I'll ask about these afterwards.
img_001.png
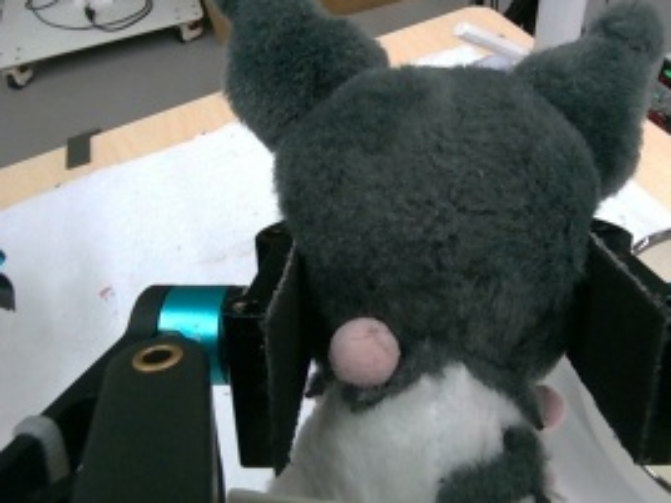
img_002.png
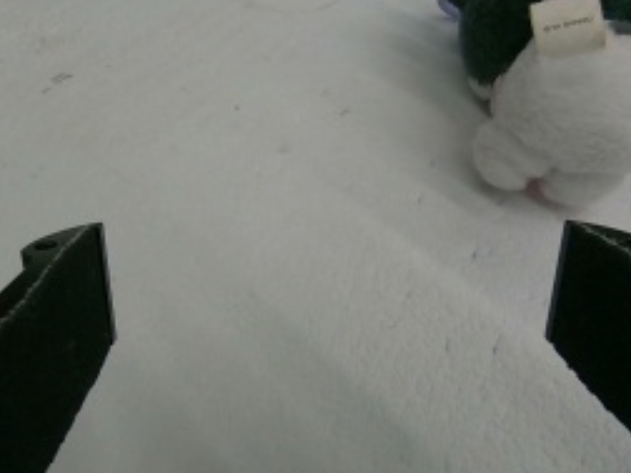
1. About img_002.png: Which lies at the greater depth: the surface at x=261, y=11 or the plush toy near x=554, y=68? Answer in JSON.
{"result": "surface at x=261, y=11"}
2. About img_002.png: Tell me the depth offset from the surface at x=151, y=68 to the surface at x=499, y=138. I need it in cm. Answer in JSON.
{"result_cm": -5.8}
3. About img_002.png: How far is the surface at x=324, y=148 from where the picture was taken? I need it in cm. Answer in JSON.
{"result_cm": 21.0}
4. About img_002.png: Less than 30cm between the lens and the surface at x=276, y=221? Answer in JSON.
{"result": true}
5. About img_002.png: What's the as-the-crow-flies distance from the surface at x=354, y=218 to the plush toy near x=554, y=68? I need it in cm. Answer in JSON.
{"result_cm": 7.5}
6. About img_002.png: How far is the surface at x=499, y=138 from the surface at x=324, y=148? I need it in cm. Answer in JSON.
{"result_cm": 6.4}
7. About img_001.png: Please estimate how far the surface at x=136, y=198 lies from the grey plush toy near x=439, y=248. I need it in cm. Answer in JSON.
{"result_cm": 39.2}
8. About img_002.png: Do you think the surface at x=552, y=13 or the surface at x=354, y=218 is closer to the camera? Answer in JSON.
{"result": "surface at x=552, y=13"}
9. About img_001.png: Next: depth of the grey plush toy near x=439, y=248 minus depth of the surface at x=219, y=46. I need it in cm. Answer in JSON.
{"result_cm": -176.3}
